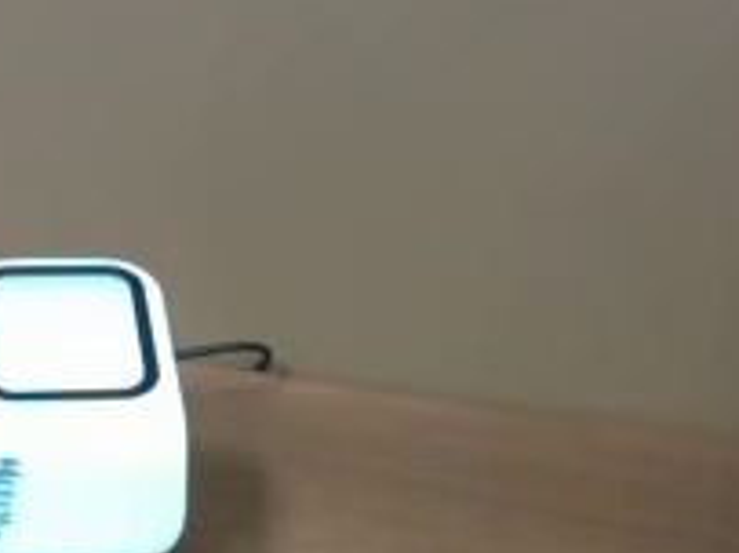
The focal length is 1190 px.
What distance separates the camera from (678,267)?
59.8 cm

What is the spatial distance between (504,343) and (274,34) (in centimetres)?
19.2

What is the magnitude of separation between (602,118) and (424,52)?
87 mm

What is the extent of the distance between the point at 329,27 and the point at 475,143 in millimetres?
88

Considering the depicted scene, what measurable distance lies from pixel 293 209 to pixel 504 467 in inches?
6.53

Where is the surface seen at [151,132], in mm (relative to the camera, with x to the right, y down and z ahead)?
(-112, -73, 602)

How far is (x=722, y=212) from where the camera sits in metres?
0.587

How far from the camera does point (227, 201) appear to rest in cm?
61.1

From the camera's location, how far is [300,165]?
1.970 feet

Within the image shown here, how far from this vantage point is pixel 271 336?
24.90 inches

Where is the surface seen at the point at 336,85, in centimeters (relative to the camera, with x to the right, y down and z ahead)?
(-1.9, -9.1, 58.6)

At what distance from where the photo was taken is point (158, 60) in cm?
59.0

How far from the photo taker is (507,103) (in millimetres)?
581

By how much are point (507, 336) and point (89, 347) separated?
0.772 feet

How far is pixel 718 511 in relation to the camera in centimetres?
54.4

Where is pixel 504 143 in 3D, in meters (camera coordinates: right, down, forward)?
(0.060, -0.061, 0.588)

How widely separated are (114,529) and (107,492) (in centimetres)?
1.6

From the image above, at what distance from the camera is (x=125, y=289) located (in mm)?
502
